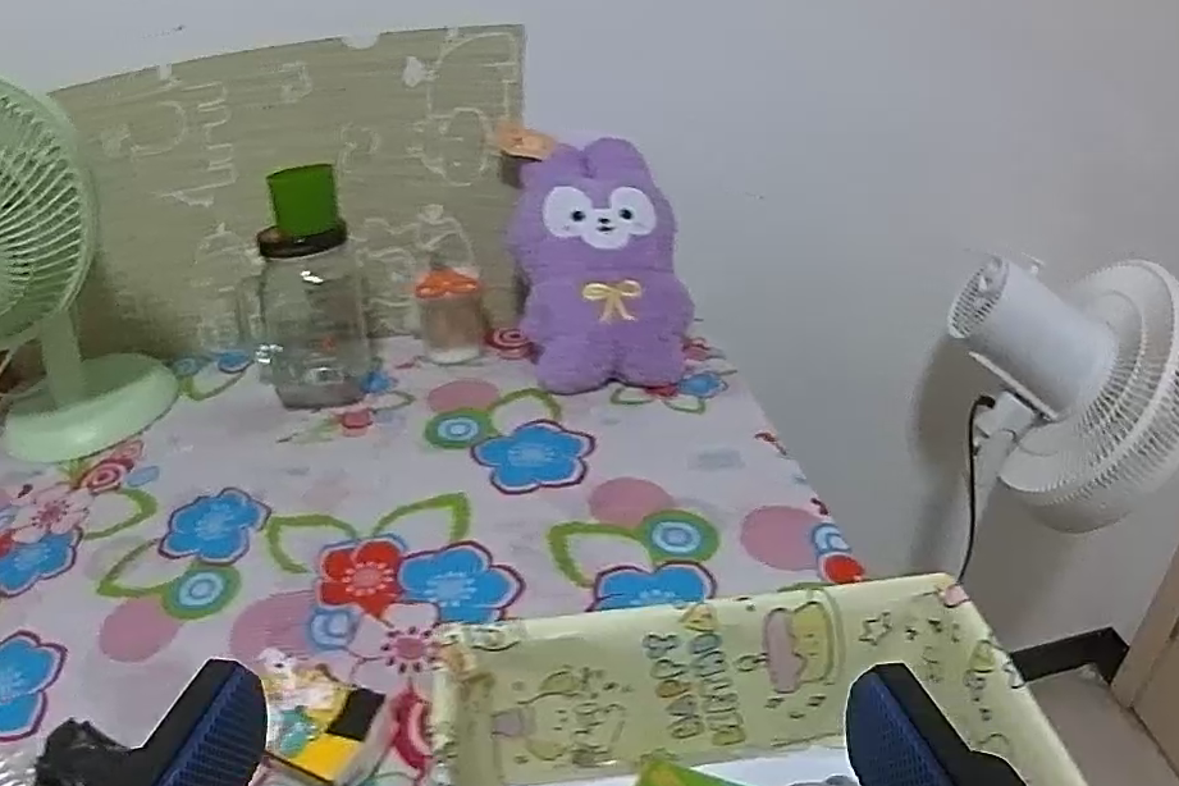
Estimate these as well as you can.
In a pixel editor, which arrow, left or right, would you hold to drag a marker placed on the purple plush rabbit over to the white fan?
right
Suppose the white fan was accidentally set down in the purple plush rabbit's spot. To return it, should it go left or right in this view?
right
To tow the green lid further from the centre of the photo, which side of it should the rope be tied to, left or right?
left
If you crop this photo a little at a time from the top edge, which of the green lid or the white fan gets cut off first?
the green lid
Suppose the lens faces north horizontally: is the green lid more to the east or west of the image centre?
west
